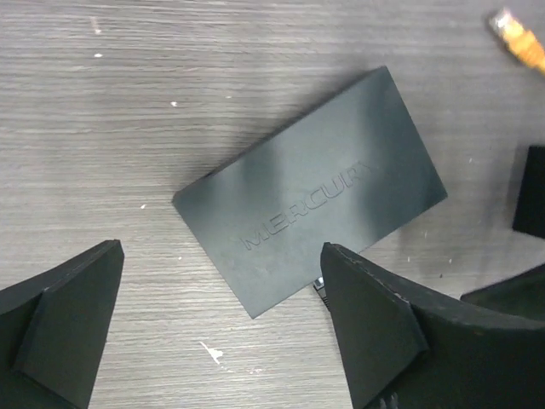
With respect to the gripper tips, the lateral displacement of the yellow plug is 0.200 metres right.
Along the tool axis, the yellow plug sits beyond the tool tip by 0.160 metres.
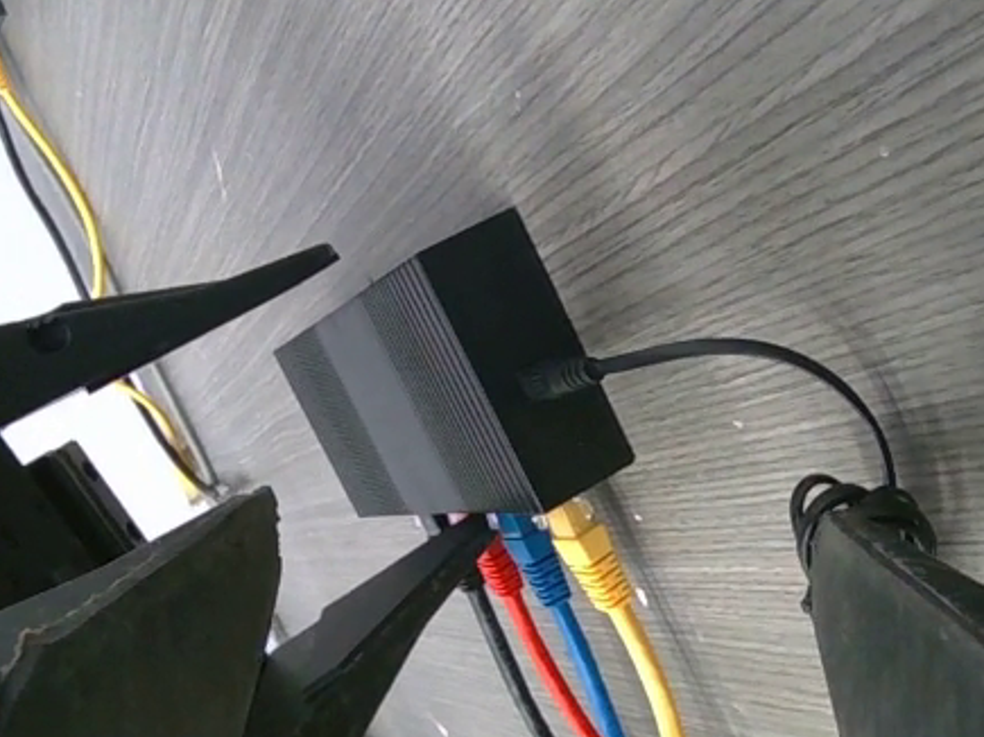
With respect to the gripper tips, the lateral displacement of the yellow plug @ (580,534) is 0.009 metres right.
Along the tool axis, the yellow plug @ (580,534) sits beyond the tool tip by 0.045 metres.
